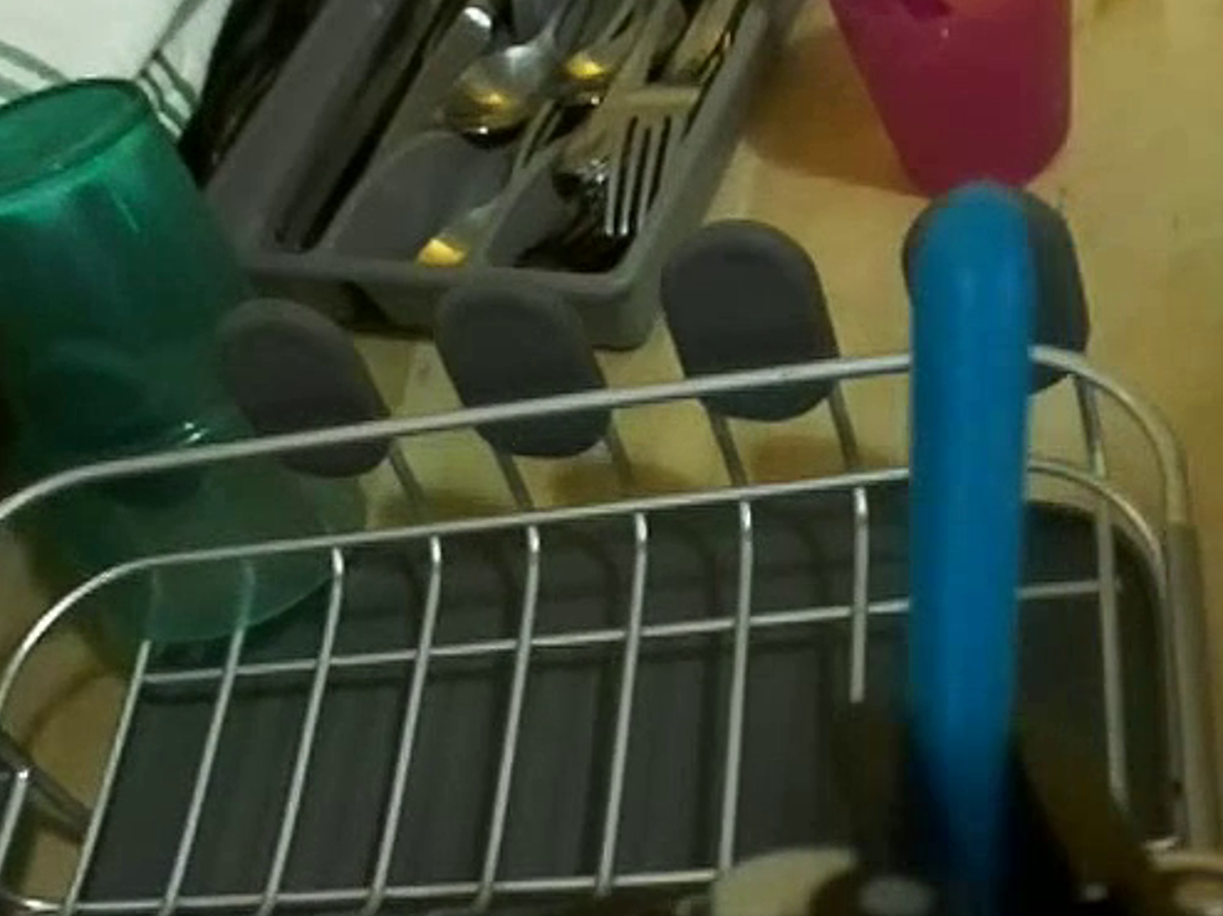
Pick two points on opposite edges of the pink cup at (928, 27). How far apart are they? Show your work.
Physical size: about 7.1 cm
Endpoints: (840, 27), (1068, 27)
Size in the image = 1068 - 840 = 228 px
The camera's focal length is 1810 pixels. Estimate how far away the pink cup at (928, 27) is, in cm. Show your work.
Distance = focal length * physical size / size in the image = 1810 * 7.1 / 228 = 56.4 cm
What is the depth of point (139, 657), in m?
0.534
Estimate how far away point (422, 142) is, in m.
0.666
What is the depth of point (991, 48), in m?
0.552
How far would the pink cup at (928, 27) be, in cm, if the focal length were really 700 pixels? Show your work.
Distance = focal length * physical size / size in the image = 700 * 7.1 / 228 = 21.8 cm
